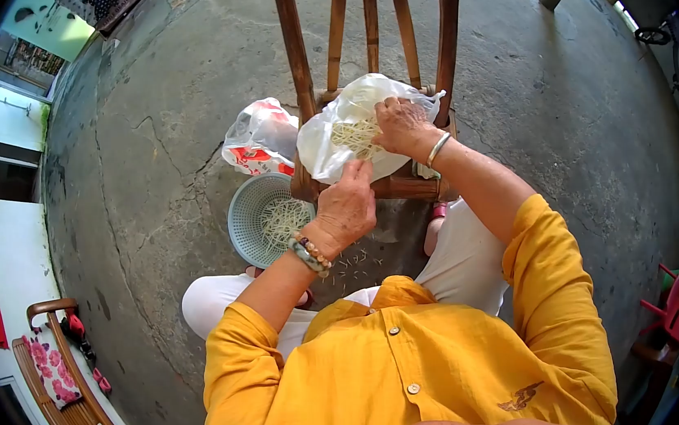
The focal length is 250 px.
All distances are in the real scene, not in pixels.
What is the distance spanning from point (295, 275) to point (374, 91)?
0.34 m

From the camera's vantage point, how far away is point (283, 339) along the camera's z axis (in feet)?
1.49

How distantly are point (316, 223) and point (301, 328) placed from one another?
249mm

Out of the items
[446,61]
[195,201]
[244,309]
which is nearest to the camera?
[244,309]

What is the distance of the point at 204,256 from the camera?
0.84 metres

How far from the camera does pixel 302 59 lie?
0.40 meters

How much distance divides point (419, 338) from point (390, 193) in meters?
0.32

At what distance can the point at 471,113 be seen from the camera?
0.72 meters

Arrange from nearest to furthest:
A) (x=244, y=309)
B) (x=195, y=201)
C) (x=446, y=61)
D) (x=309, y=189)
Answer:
1. (x=244, y=309)
2. (x=446, y=61)
3. (x=309, y=189)
4. (x=195, y=201)

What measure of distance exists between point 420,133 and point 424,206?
0.45m

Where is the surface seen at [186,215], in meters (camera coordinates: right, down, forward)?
(-0.610, 0.016, 0.867)

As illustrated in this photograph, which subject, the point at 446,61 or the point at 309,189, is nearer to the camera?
the point at 446,61

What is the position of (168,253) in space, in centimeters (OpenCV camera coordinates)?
(-71.6, 17.7, 86.7)

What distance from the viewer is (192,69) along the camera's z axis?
911mm

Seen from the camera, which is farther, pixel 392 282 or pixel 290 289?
pixel 392 282

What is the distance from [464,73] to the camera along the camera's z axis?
728mm

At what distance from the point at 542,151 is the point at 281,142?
926mm

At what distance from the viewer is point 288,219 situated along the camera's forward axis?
79.0 centimetres

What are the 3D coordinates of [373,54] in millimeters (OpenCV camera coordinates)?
(69, -323, 437)

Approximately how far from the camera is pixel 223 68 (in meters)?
0.88

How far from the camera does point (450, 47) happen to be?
353mm

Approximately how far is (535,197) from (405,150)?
7.92 inches

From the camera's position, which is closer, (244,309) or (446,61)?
(244,309)
